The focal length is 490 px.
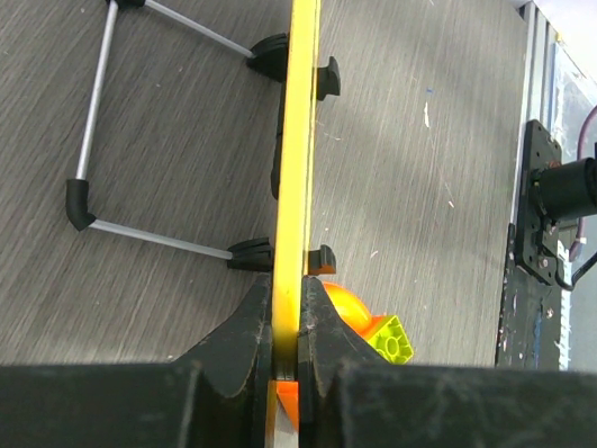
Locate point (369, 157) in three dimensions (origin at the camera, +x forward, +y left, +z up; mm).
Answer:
(407, -59, 56)

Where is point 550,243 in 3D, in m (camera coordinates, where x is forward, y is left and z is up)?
(0.550, -0.284, -0.023)

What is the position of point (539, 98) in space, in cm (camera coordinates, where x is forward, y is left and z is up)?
(63.7, -31.4, 16.4)

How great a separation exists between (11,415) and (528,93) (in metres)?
0.694

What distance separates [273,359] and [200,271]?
19.4cm

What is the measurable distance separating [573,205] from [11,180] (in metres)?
0.523

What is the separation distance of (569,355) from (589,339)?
0.201 feet

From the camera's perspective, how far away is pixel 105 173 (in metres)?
0.269

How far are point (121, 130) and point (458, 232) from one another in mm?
320

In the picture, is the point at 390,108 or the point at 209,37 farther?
the point at 390,108

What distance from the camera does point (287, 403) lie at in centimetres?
29.7

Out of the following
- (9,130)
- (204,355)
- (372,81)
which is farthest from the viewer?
(372,81)

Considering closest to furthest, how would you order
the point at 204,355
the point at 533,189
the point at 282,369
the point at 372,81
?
the point at 204,355 < the point at 282,369 < the point at 372,81 < the point at 533,189

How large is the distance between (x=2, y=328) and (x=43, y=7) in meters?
0.174

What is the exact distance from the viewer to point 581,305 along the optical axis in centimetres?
58.4

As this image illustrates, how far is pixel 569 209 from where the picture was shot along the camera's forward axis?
0.530 meters

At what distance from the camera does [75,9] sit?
277 mm

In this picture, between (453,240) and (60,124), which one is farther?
(453,240)

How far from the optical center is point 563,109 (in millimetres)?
680

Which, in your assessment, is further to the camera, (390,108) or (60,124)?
(390,108)

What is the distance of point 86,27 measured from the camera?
0.915 feet

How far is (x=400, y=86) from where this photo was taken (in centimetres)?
45.7

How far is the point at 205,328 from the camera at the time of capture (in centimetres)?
28.5
